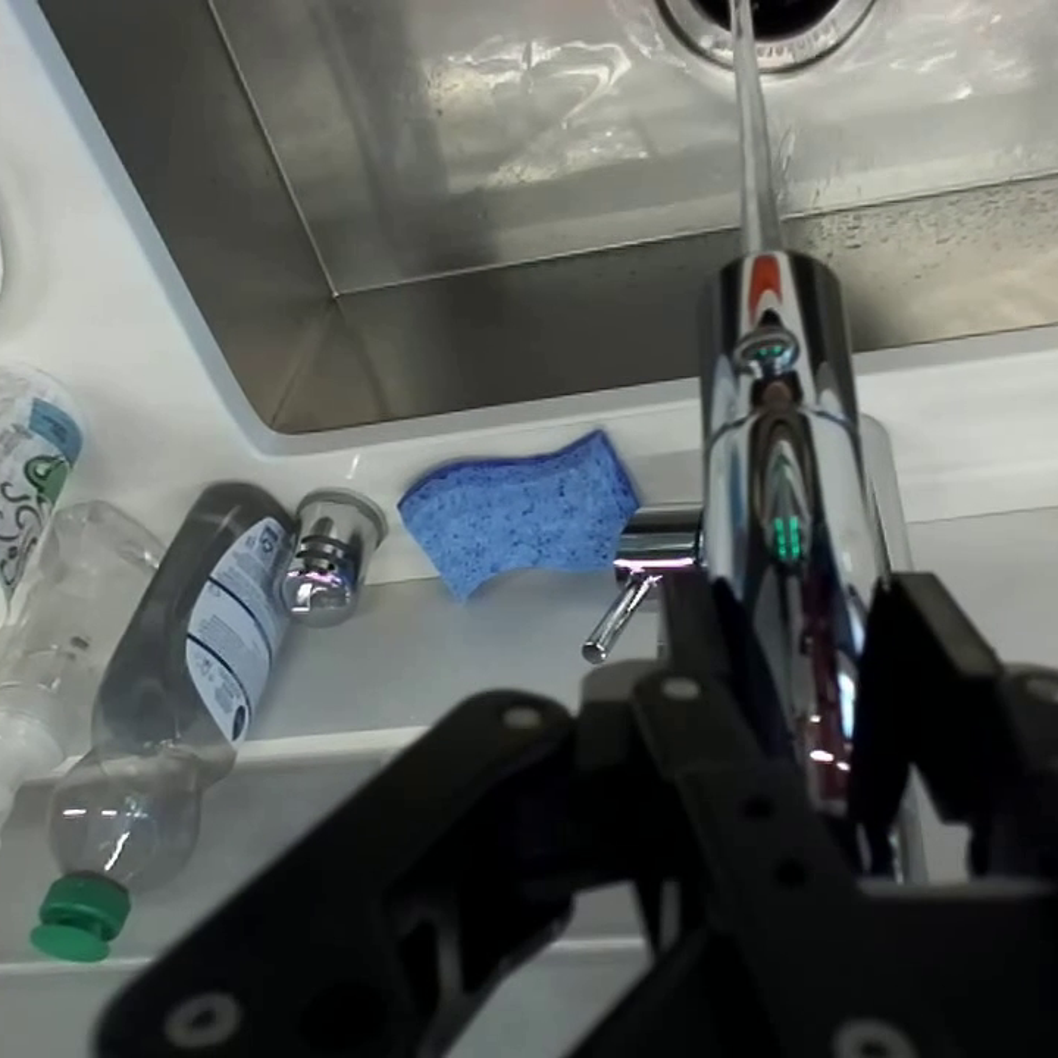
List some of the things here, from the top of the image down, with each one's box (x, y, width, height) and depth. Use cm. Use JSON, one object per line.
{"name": "chrome faucet", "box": [698, 0, 194, 870], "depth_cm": 17.4}
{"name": "blue sponge", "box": [398, 431, 241, 169], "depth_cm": 52.2}
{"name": "clear bottle green cap", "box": [29, 874, 102, 88], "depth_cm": 40.1}

